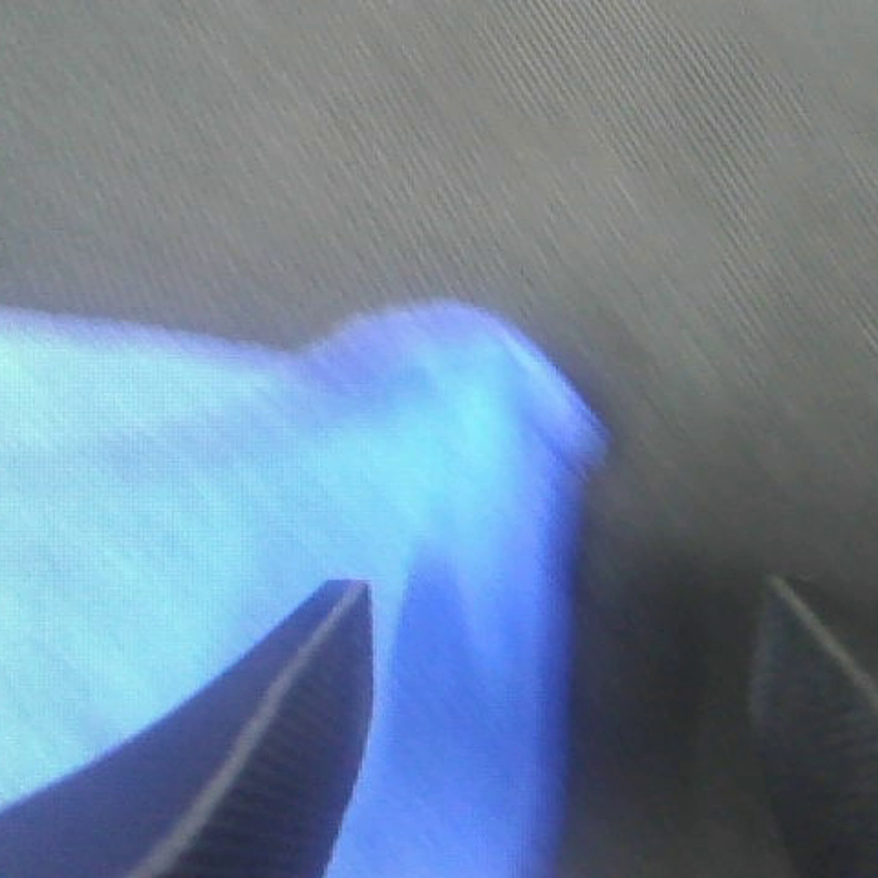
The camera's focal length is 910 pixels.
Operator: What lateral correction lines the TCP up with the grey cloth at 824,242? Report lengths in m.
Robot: right by 0.049 m
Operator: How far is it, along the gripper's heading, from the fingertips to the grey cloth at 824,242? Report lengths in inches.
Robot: 2.6 in
